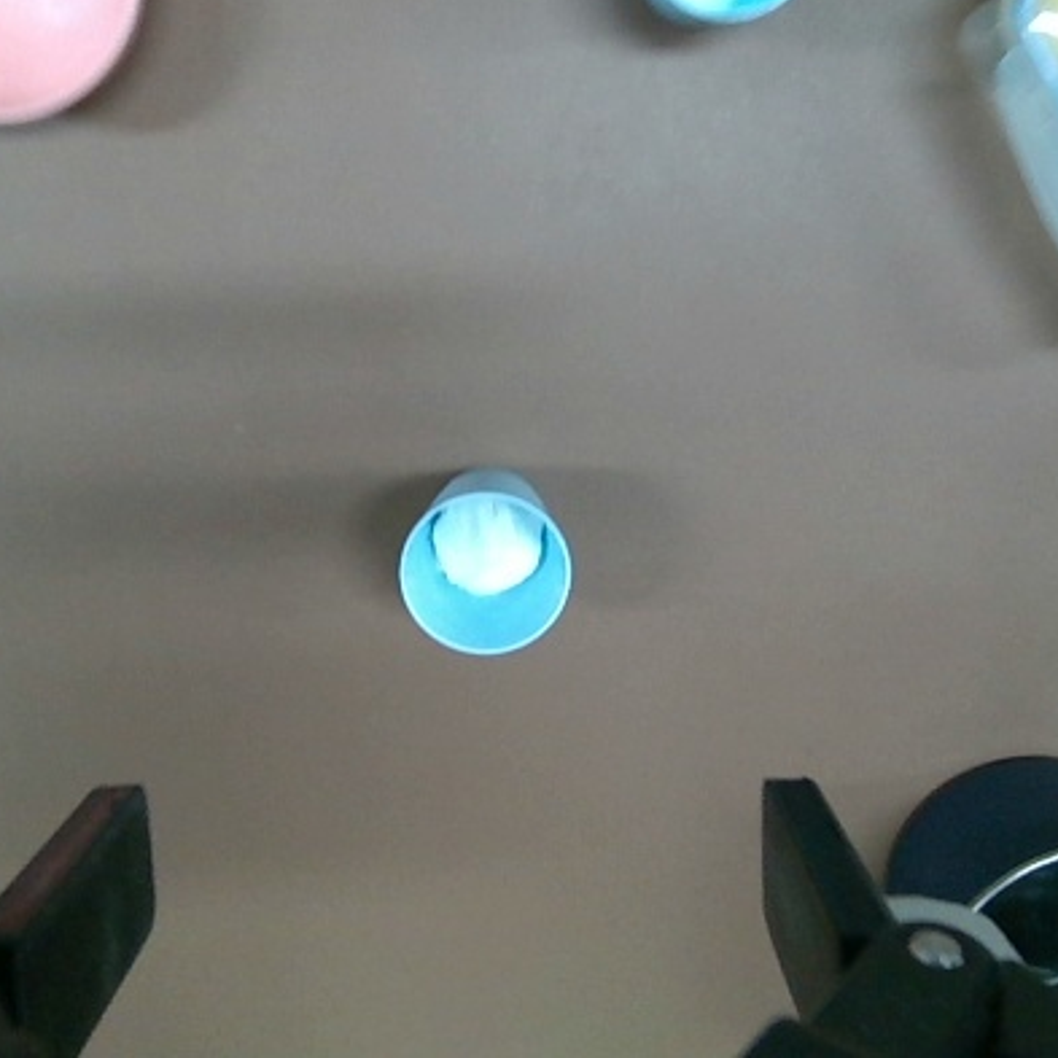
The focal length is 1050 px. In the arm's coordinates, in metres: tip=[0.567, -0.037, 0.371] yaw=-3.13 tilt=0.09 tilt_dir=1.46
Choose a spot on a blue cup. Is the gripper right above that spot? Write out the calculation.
Blue cup: at (483, 574)
Where the gripper would land: (507, 385)
Error right in the image ≈ -0.013 m
Error up in the image ≈ -0.093 m
Image right, in the arm's axes = (cos(yaw), sin(yaw)) = (cos(-3.13), sin(-3.13)) = (-1.000, -0.012)
Image up, in the arm's axes = (-sin(yaw), cos(yaw)) = (0.012, -1.000)
Move = error right · image right + error up · image up = -0.013 · (-1.000, -0.012) + (-0.093) · (0.012, -1.000) = (0.012, 0.093) m
New position = tip + move = (0.567, -0.037) + (0.012, 0.093) = (0.579, 0.056) m
Distance to move = √(0.012² + 0.093²) = 0.094 m
Lined up (within 0.02 m)? 0.094 ≥ 0.02, so no
